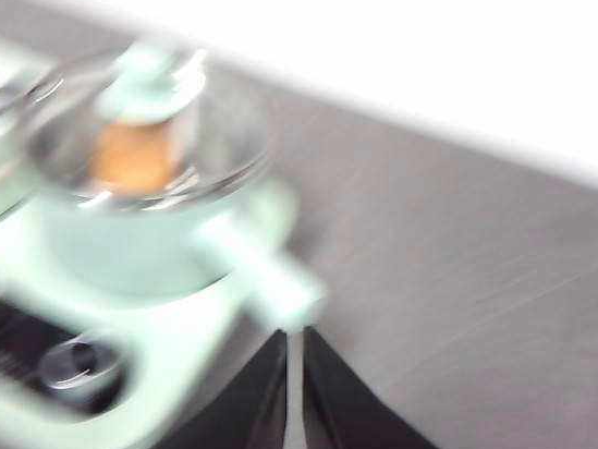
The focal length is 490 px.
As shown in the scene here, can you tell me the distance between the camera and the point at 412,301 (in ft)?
1.467

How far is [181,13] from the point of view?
738 millimetres

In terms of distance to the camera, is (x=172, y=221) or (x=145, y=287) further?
(x=145, y=287)

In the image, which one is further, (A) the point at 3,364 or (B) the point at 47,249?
(B) the point at 47,249

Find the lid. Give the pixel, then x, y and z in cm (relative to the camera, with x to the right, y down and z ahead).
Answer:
(148, 120), at (-9.0, -6.2, 29.3)

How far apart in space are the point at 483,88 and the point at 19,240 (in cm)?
56.8

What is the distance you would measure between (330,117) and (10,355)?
0.490 metres

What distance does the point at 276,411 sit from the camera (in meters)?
0.094

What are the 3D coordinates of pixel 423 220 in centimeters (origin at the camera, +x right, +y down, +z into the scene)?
(13.6, -0.4, 54.0)

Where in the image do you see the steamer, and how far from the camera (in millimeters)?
(144, 241), 291 millimeters

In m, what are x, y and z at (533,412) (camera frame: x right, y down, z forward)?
(0.180, 0.145, 0.381)

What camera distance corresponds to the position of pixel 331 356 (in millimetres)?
104

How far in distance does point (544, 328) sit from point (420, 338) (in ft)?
0.401

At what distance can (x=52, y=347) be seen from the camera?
29.0 centimetres

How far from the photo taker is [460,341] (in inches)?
16.62

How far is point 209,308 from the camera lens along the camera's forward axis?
0.333m

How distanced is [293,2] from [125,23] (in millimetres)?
271

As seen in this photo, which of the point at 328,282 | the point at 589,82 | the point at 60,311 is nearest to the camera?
the point at 60,311

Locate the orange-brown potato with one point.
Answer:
(133,156)

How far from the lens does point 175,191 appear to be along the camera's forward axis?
27.6 centimetres
